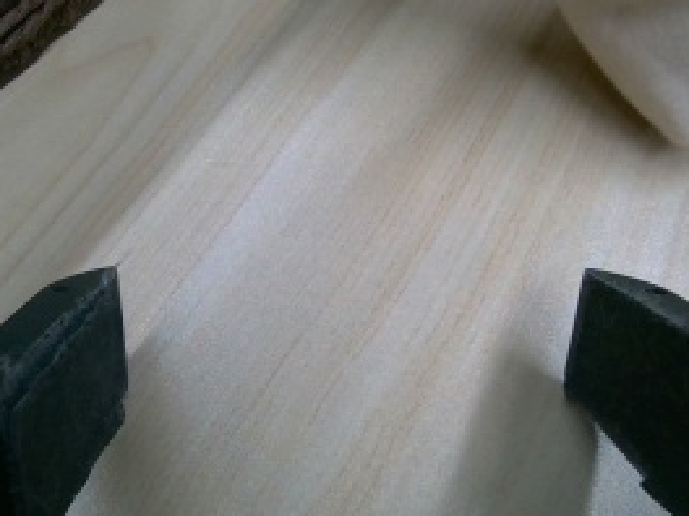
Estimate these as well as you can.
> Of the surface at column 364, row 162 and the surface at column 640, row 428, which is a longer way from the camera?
the surface at column 364, row 162
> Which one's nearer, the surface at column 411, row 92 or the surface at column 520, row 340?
the surface at column 520, row 340
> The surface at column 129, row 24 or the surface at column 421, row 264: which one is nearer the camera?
the surface at column 421, row 264
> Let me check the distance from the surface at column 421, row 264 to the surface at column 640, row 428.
approximately 0.050 m
